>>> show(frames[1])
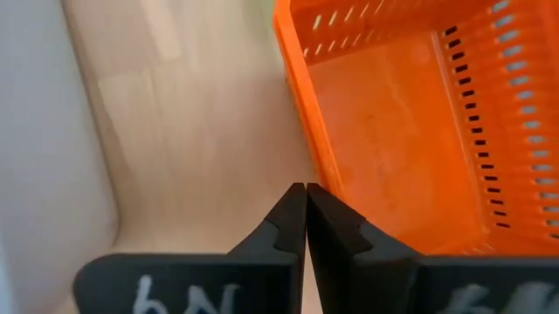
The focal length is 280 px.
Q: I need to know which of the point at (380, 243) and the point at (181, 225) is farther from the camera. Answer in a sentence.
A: Of the point at (380, 243) and the point at (181, 225), the one sitting further away is the point at (181, 225).
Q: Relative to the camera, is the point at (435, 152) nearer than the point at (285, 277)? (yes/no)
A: No
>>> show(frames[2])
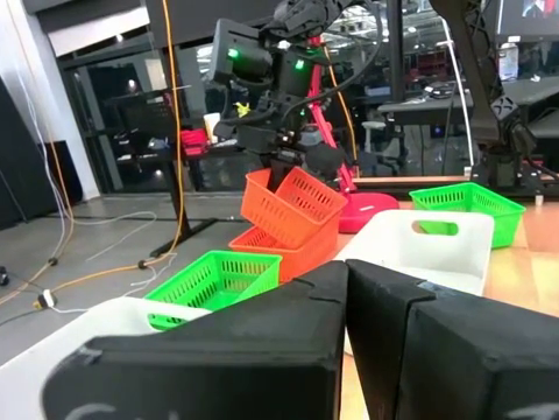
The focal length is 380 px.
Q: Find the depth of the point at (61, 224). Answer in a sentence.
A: The distance from the camera to the point at (61, 224) is 3792 mm.
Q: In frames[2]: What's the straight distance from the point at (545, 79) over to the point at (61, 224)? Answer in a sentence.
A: In the real scene, the point at (545, 79) and the point at (61, 224) are separated by 3994 mm, point to point.
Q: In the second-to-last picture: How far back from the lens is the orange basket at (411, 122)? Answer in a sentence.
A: The z-distance from the camera to the orange basket at (411, 122) is 194 mm.
